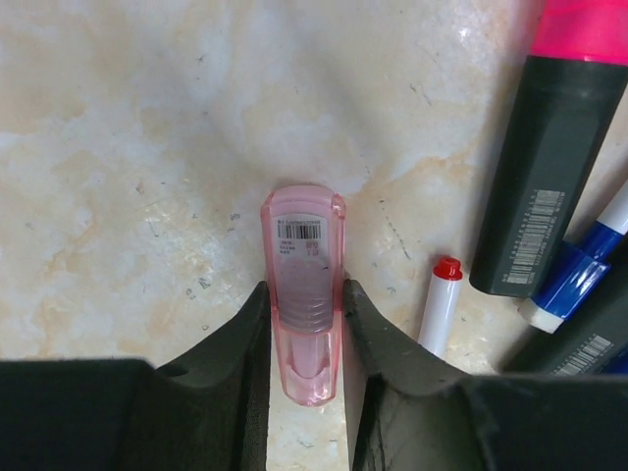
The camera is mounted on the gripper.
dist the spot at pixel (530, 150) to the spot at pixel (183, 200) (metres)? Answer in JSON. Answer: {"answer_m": 0.107}
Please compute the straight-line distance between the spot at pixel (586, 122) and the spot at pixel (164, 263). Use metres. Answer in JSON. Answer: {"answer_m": 0.137}
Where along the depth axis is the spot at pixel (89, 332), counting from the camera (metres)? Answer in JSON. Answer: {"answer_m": 0.159}
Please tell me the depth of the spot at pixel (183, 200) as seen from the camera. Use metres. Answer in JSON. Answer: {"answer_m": 0.139}
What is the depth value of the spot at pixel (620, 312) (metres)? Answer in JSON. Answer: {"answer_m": 0.139}
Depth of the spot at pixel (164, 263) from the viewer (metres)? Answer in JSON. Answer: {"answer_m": 0.148}
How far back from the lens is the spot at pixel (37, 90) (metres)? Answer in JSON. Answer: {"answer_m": 0.125}
